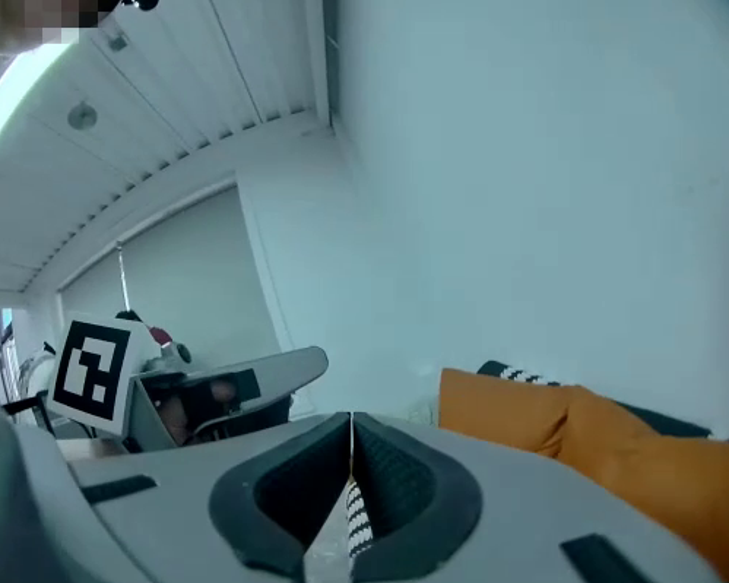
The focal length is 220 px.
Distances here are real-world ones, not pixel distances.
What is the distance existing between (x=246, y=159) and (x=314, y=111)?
29.68 inches

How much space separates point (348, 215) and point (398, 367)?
1257 millimetres

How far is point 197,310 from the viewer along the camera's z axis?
1.750 meters

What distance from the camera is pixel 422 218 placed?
1.088 meters

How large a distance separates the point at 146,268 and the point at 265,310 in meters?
1.456

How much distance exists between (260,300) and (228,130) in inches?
62.20

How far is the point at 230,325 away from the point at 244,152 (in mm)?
1564

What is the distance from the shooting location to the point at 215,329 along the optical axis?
176.7cm

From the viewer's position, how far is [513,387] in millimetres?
508

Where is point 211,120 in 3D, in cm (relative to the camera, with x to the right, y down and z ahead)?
(-122.8, -143.8, 132.4)

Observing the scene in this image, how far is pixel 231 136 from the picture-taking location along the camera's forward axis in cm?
160.5

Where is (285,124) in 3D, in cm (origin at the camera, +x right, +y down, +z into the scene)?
(-67.6, -150.0, 164.7)

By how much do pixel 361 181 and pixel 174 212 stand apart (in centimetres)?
185.4

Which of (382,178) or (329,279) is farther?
(329,279)

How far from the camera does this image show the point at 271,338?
1818mm

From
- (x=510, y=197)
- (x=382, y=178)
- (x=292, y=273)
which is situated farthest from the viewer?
(x=292, y=273)

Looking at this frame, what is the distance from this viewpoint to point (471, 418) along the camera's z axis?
0.564 metres

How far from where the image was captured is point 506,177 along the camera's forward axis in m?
0.547

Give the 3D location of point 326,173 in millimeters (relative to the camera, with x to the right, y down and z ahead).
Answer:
(-300, -976, 1685)

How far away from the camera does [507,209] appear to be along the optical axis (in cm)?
58.6

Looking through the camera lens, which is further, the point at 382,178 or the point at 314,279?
the point at 314,279

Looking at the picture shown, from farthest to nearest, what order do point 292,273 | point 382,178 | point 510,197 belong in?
point 292,273, point 382,178, point 510,197
